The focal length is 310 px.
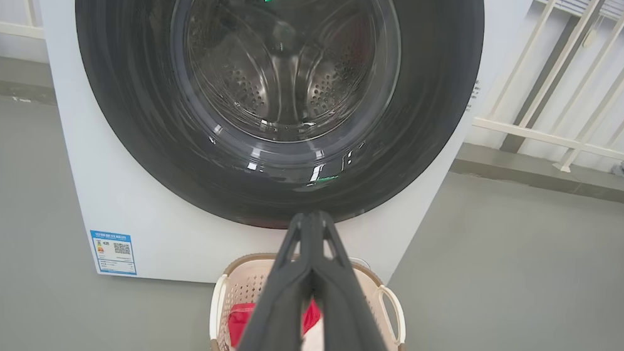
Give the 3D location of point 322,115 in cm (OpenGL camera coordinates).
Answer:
(1.7, 9.1, -46.3)

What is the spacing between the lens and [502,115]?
58.72 inches

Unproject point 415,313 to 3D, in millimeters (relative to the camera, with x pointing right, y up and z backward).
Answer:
(226, -304, -664)

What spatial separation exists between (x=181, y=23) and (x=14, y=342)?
1.793 ft

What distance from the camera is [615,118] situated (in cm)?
136.9

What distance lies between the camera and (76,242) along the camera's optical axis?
2.056ft

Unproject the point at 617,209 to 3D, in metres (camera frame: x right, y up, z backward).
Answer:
(1.439, -0.158, -1.372)

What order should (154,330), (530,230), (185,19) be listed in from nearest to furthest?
(185,19), (154,330), (530,230)

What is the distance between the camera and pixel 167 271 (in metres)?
0.570

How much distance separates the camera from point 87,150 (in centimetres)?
42.5

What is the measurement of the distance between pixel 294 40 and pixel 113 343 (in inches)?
21.60

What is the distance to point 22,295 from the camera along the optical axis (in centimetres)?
51.1

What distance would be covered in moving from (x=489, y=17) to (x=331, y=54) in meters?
0.206

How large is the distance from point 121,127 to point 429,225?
2.893ft

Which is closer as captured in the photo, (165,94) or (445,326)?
(165,94)

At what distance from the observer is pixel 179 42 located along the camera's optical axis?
37.6 cm

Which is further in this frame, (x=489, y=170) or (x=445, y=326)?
(x=489, y=170)

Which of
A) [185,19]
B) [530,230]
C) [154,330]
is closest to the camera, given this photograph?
[185,19]

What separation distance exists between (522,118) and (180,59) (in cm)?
165.3

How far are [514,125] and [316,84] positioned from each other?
4.785 feet

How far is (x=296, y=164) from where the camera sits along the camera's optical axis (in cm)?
48.1

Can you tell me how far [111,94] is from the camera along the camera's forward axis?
35.7 centimetres

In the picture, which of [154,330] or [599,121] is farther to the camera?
[599,121]
